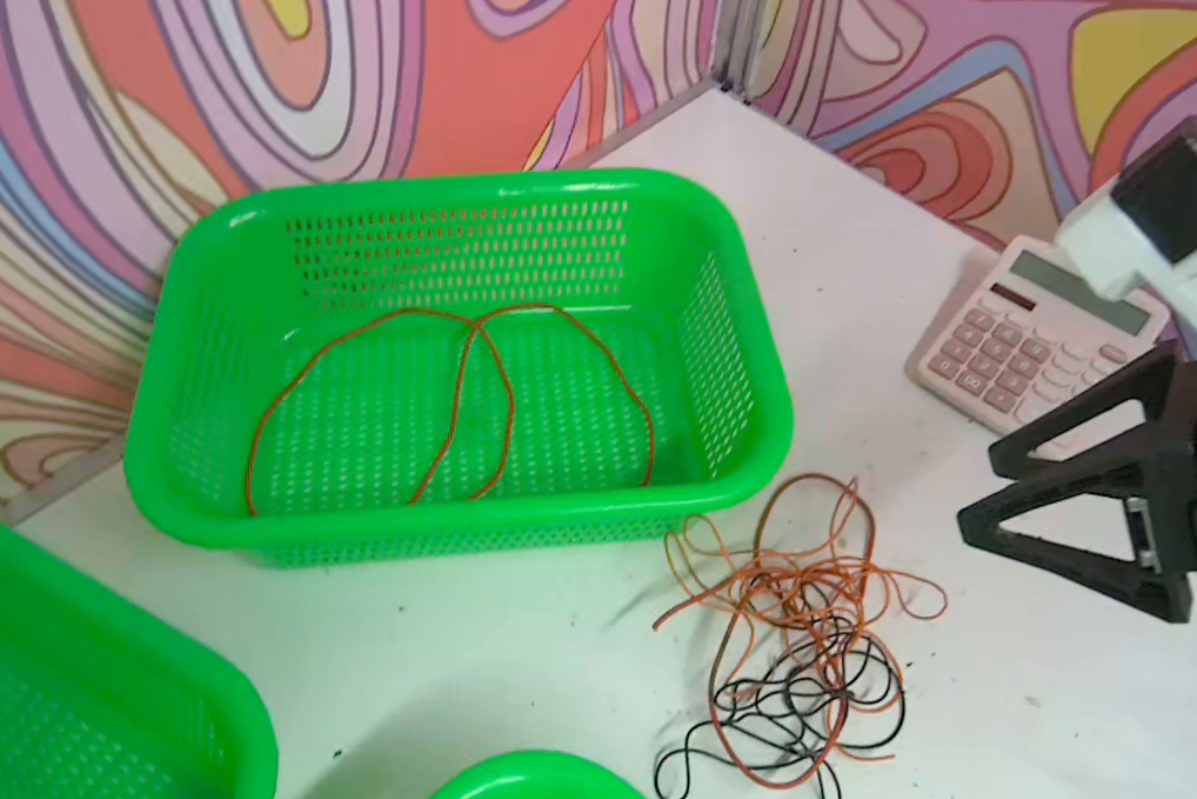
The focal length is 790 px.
Q: Is the measured width of the green basket at pixel column 621, row 247 above 200 millimetres?
A: Yes.
Q: Pretend the robot grabs the calculator at pixel column 1028, row 335 and brings it to the green basket at pixel column 621, row 247. Does the gripper carry it left or right in the frame?
A: Left.
